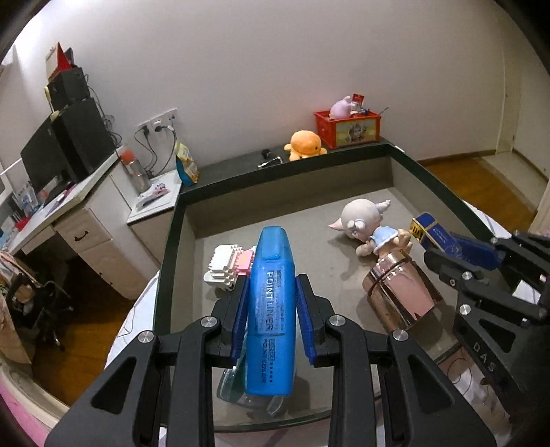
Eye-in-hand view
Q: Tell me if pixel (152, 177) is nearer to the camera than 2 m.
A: yes
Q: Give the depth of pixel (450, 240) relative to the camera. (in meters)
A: Somewhere near 0.117 m.
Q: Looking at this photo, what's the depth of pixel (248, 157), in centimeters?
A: The camera is 113.5 cm from pixel (248, 157).
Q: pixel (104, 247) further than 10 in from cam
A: yes
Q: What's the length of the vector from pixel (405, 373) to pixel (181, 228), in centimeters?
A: About 22.6 cm apart.
